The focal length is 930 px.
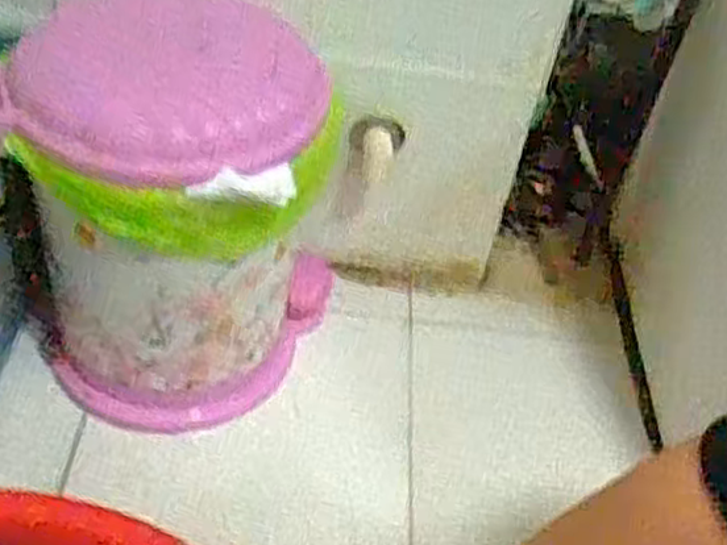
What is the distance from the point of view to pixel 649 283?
3.385 ft

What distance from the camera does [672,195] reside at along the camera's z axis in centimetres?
96.6

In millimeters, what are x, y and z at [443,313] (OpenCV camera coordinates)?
(86, 44, 1004)

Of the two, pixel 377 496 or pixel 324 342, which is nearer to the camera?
pixel 377 496

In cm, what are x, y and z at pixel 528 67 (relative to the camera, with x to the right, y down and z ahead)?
(15.7, -19.4, 87.5)

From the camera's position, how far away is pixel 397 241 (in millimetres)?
1010

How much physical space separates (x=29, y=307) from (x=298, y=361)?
0.877ft

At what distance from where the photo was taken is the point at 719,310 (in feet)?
3.402

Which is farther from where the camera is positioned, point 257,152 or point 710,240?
point 710,240

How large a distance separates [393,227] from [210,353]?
277 mm

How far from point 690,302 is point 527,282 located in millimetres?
182

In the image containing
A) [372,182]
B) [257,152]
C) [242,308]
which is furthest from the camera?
[372,182]

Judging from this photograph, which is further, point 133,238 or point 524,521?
point 524,521

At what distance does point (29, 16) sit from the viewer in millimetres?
852

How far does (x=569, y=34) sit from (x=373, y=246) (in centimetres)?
30.1

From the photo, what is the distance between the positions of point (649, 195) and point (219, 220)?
0.503 metres

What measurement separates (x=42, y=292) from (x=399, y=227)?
1.226 feet

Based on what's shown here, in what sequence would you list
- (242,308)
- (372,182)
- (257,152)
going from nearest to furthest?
(257,152) < (242,308) < (372,182)

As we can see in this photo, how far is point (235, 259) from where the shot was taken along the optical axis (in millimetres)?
724

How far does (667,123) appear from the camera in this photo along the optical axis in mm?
903

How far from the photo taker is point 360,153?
0.923 m

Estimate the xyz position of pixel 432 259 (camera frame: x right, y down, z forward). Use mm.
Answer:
(77, -14, 1033)

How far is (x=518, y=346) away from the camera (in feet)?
3.306
